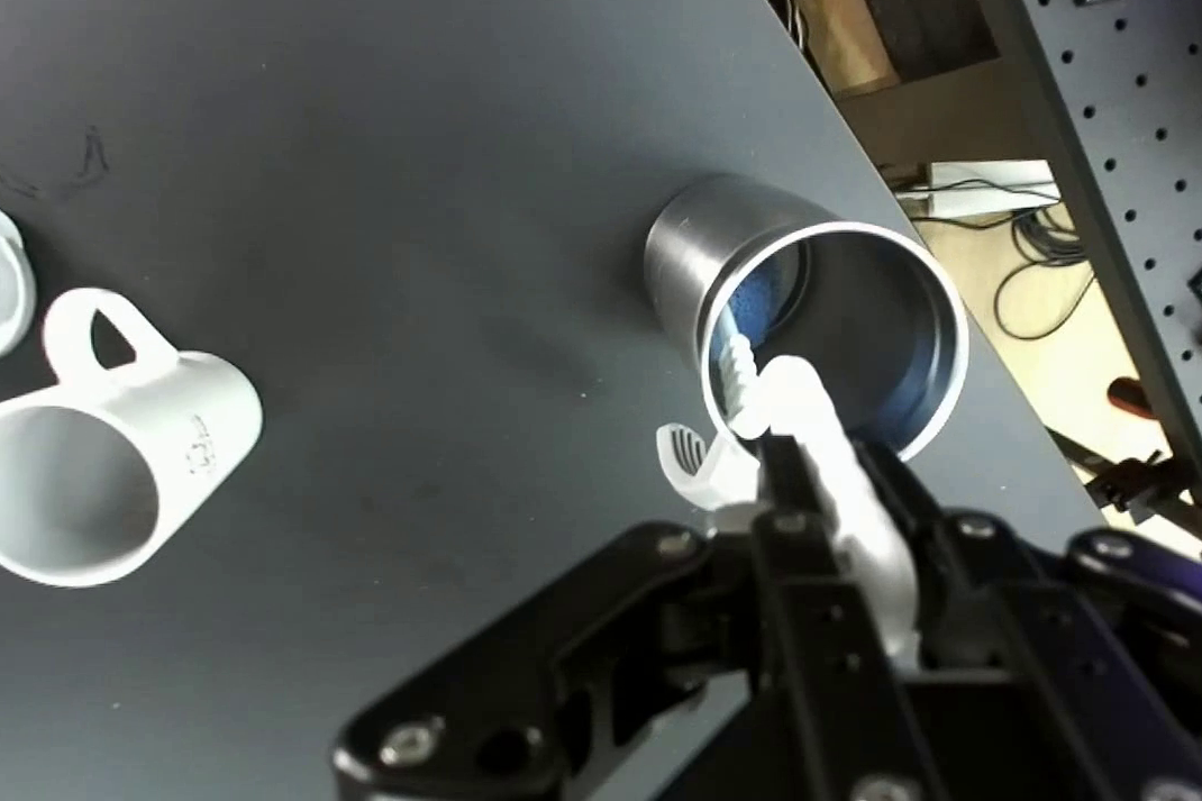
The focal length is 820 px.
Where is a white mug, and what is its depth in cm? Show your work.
Pixel: (98, 456)
Endpoints: (12, 571), (173, 346)
Span in the image = sqrt((173 - 12)^2 + (571 - 346)^2) = 277 px
Physical span ≈ 12.6 cm
Depth = focal length * physical span / span in the image = 820 * 12.6 / 277 = 37.3 cm
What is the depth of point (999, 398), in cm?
51.2
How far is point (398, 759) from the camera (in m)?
0.080
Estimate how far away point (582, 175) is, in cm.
45.0
